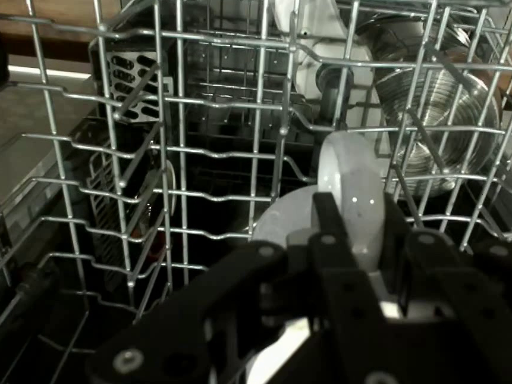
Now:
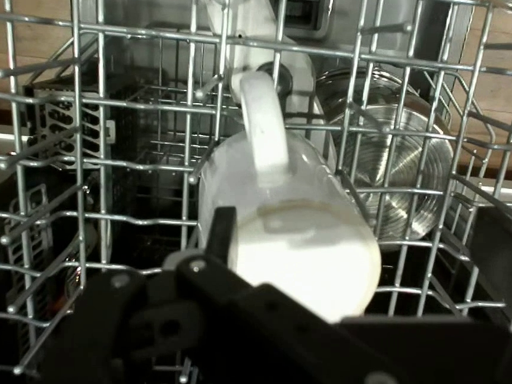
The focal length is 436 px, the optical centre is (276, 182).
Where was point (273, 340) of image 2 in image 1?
on the gripper
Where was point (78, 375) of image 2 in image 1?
on the gripper
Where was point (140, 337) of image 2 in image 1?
on the gripper
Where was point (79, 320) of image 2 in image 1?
on the gripper
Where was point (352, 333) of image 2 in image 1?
on the gripper
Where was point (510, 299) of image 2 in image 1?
on the gripper
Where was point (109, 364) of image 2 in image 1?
on the gripper
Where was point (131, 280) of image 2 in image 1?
on the gripper
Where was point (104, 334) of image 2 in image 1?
on the gripper
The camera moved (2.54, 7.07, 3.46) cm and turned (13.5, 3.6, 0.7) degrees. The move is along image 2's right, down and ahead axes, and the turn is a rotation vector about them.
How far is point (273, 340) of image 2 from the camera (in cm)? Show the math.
Same point in image 1: it moves with the camera, so can't triangulate
Depth ≈ 8.3 cm
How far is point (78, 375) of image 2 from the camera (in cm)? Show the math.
Same point in image 1: it moves with the camera, so can't triangulate
Depth ≈ 7.9 cm
